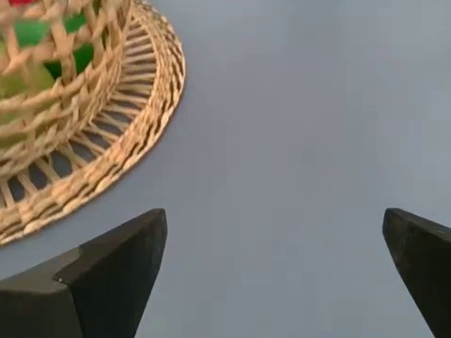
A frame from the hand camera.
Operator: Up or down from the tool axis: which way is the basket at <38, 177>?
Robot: Shift down.
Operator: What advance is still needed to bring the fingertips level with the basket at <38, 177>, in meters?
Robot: Roughly 0.123 m.
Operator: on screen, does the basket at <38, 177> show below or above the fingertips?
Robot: In the photo, the basket at <38, 177> is above the fingertips.
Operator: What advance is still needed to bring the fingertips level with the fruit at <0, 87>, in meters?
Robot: Roughly 0.062 m.
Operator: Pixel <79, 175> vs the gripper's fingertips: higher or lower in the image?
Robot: In the image, pixel <79, 175> appears higher than the gripper's fingertips.
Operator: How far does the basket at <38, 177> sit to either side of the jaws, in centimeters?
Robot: My estimate is 17.2 cm to the left.
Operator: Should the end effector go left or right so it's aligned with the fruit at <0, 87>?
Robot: Left, as far as I can tell.
